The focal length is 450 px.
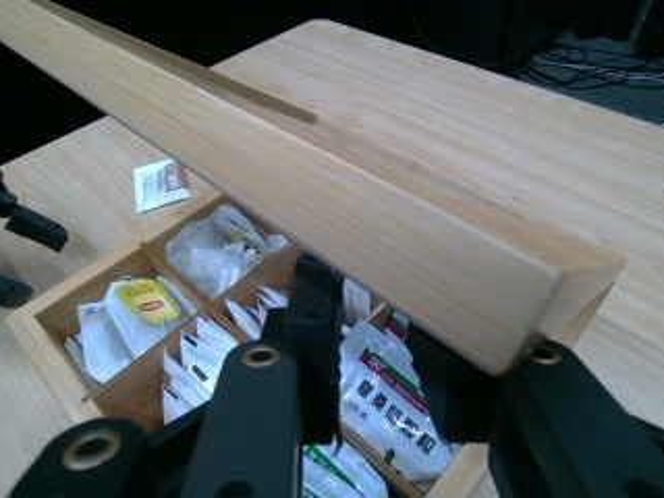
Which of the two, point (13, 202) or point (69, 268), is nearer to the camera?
point (13, 202)

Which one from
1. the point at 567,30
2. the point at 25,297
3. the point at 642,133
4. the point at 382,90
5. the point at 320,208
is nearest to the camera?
the point at 320,208

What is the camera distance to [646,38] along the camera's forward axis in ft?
6.025

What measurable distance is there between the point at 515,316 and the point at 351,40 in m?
0.619

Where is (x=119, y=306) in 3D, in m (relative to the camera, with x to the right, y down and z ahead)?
(-0.115, 0.031, 0.244)

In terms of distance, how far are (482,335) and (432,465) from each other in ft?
0.447

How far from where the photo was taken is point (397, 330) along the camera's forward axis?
224 millimetres

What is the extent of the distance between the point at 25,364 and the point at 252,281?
18.5 centimetres

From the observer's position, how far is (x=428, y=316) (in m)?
0.067

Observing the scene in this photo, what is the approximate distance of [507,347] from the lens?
62 mm

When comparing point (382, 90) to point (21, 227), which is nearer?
point (21, 227)

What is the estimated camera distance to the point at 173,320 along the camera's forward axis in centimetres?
25.2

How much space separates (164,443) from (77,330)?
0.752 feet

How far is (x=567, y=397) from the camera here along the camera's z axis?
0.204 ft

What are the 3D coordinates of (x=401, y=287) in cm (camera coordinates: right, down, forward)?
(1.1, 0.6, 6.9)

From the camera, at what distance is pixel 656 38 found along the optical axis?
1826 millimetres

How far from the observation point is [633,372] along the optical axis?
0.269m
